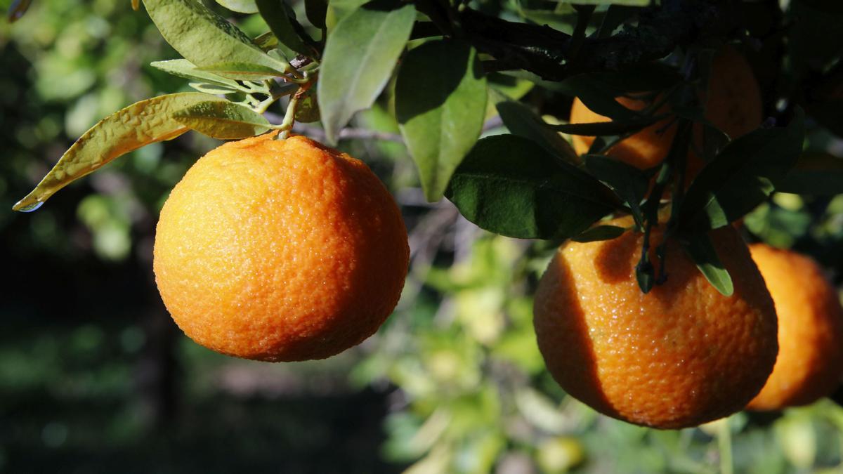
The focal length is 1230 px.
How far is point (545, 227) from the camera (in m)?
0.362
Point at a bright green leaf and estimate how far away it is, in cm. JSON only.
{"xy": [115, 141], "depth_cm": 33.3}
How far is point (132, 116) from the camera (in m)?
0.334
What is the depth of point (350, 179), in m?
0.356
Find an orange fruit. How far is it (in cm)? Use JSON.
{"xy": [279, 250], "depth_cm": 34.2}
